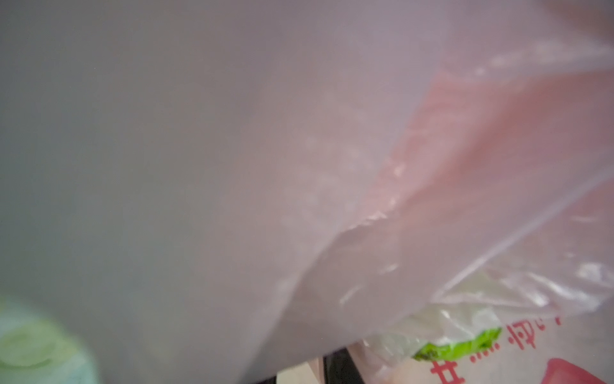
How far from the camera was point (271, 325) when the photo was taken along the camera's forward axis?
12.0 centimetres

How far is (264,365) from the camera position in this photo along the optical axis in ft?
0.237

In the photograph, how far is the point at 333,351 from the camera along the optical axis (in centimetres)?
7.6
